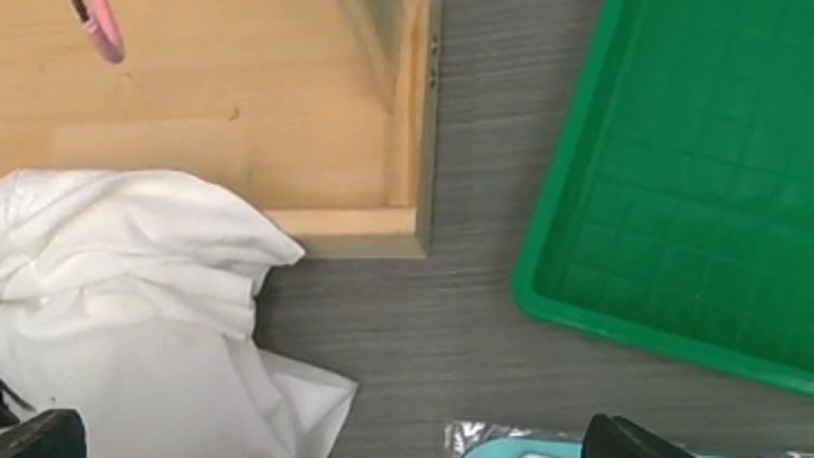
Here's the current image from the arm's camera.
distance from camera to the green tray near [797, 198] in cm? No need to be exact.
Answer:
49
Would you need to slide right to line up with the green tray?
Answer:
Yes
